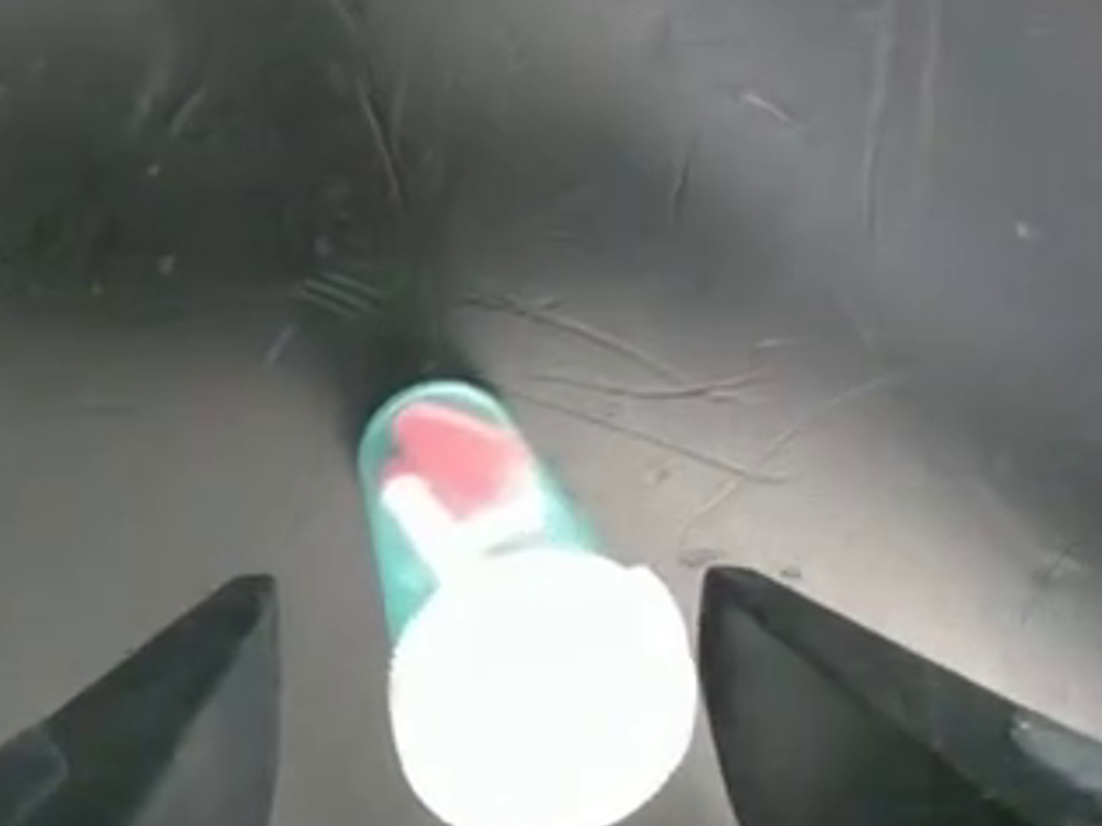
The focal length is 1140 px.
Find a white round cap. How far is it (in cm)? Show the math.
Pixel: (540, 670)
Edge pixels: (392, 722), (695, 671)
Apparent span = √((695 - 392)² + (722 - 671)²) = 307 px
Actual span ≈ 2.5 cm
Depth = focal length × actual span / apparent span = 1140 × 2.5 / 307 = 9.3 cm
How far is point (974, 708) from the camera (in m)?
0.07
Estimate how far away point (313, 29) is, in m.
0.14
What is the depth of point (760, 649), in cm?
9.1
